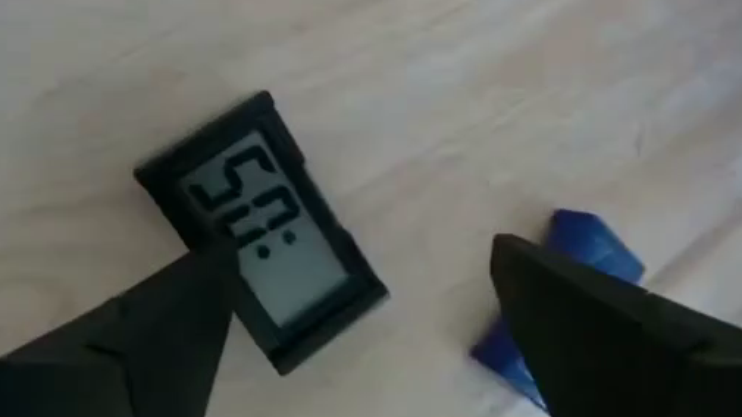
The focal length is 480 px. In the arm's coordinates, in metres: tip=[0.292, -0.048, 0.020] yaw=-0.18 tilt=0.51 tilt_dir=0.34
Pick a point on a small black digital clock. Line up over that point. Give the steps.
Small black digital clock: pixel (229, 185)
Going straight down, the gripper lands at: (338, 240)
Offset right in the picture ≈ -0.027 m
Offset up in the picture ≈ 0.015 m
Picture right, in the arm's axes = (cos(yaw), sin(yaw)) = (cos(-0.18), sin(-0.18)) = (0.984, -0.179)
Picture up, in the arm's axes = (-sin(yaw), cos(yaw)) = (0.179, 0.984)
Move = offset right × picture right + offset up × picture up = -0.027 × (0.984, -0.179) + 0.015 × (0.179, 0.984) = (-0.024, 0.020) m
Target = tip + move = (0.292, -0.048) + (-0.024, 0.020) = (0.268, -0.028) m
Distance to move = √((-0.024)² + 0.020²) = 0.031 m
Lined up already (within 0.02 m)? 0.031 ≥ 0.02, so no
